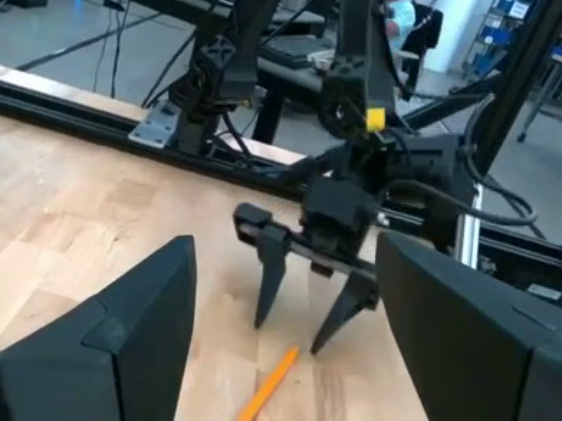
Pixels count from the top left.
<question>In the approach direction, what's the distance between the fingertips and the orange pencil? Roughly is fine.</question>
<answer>7 inches</answer>
